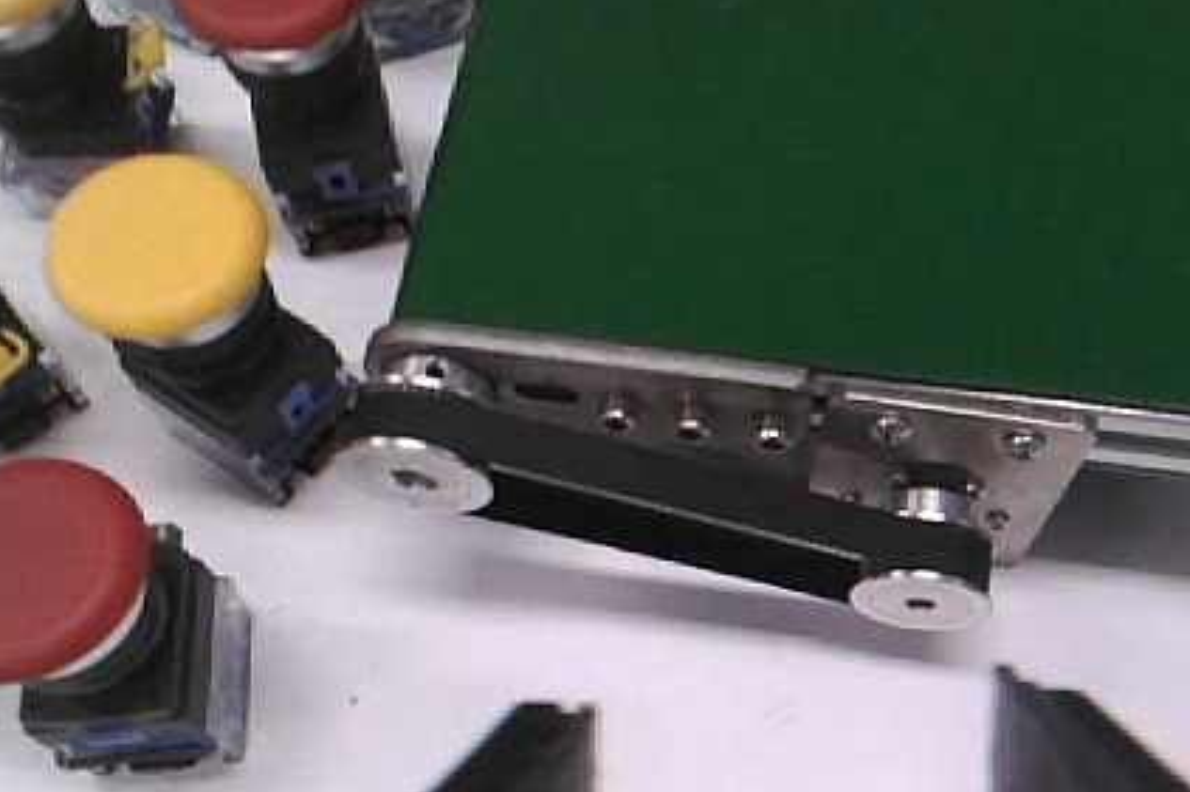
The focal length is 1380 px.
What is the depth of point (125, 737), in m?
0.25
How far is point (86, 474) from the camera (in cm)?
22.8
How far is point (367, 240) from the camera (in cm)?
33.6
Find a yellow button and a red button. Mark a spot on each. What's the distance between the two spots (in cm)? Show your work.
Yellow button: pixel (156, 243), depth ≈ 24.6 cm
Red button: pixel (26, 567), depth ≈ 22.0 cm
Offset in the image plane ≈ 5.6 cm
Depth offset = 24.6 - 22.0 = 2.6 cm
Straight-line distance = sqrt(offset in the image plane^2 + depth offset^2) = sqrt(5.6^2 + 2.6^2) = 6.2 cm
